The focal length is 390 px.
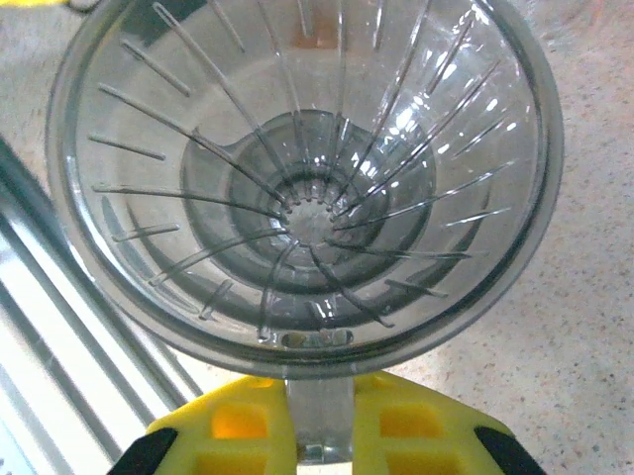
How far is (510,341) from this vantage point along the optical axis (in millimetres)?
246

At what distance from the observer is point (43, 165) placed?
0.311 m

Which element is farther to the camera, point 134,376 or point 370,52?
point 134,376

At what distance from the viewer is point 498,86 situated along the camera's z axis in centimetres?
9.7

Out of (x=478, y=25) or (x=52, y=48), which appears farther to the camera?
(x=52, y=48)

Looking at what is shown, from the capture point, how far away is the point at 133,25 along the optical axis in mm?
87

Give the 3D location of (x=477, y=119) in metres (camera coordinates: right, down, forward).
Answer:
(0.044, -0.033, 0.105)

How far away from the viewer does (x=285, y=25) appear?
0.340 feet

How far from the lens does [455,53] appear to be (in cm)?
10.2

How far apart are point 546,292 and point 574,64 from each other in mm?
179

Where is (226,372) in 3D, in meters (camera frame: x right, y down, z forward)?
(-0.061, 0.087, 0.257)

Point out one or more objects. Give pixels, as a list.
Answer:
- dripper (308, 189)

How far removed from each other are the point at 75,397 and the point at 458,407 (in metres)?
0.281

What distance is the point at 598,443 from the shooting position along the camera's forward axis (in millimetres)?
227

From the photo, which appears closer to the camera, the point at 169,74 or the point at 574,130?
the point at 169,74

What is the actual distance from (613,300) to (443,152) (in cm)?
21.0

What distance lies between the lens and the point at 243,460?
0.191ft

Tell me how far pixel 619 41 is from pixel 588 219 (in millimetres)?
149
